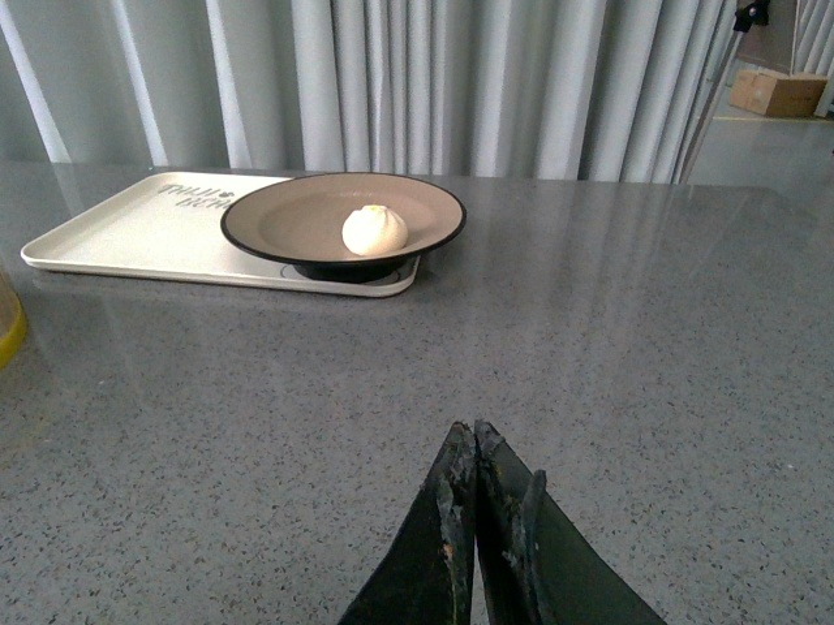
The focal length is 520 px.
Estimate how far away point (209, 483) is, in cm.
28.0
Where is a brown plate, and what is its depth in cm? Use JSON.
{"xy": [288, 222], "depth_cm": 51.2}
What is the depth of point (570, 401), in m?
0.343
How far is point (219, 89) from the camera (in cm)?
68.2
